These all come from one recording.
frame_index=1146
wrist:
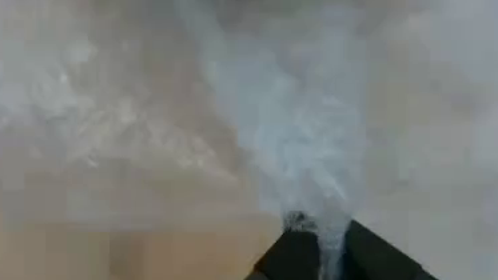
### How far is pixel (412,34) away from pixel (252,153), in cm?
~12 cm

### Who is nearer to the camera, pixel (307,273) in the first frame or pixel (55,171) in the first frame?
pixel (307,273) in the first frame

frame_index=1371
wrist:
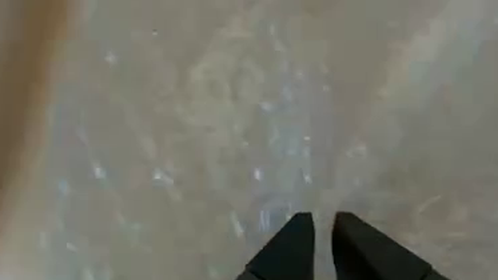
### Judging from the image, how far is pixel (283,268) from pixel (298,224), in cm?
~2 cm

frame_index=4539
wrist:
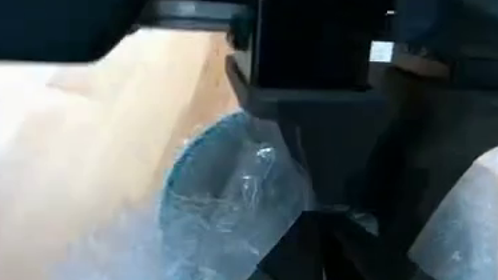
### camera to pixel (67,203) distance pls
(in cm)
~24 cm

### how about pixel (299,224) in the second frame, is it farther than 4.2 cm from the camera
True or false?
true

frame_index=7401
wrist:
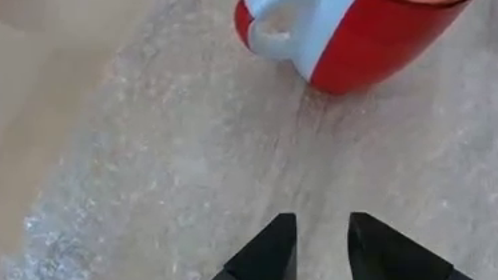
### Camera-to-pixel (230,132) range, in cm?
~26 cm

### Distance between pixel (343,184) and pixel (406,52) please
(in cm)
~9 cm

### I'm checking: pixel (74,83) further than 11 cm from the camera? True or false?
true

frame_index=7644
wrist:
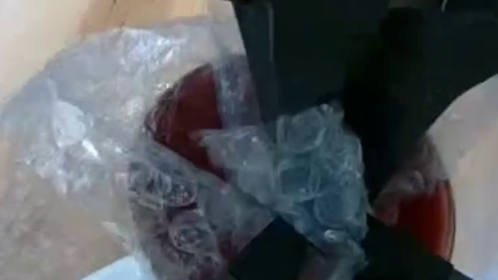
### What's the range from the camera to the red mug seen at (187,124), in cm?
~12 cm

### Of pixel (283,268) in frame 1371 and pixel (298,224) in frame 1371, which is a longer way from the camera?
pixel (298,224) in frame 1371

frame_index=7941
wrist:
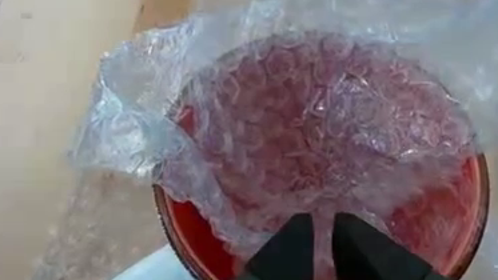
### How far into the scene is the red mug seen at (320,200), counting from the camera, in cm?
~12 cm

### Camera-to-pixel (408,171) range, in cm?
~11 cm

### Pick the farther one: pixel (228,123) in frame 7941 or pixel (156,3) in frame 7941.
pixel (156,3) in frame 7941

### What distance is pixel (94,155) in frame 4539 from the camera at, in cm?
~26 cm

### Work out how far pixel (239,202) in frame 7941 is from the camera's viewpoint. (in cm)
~12 cm

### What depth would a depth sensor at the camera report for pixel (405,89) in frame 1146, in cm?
~25 cm

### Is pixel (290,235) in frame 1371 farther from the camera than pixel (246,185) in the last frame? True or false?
false

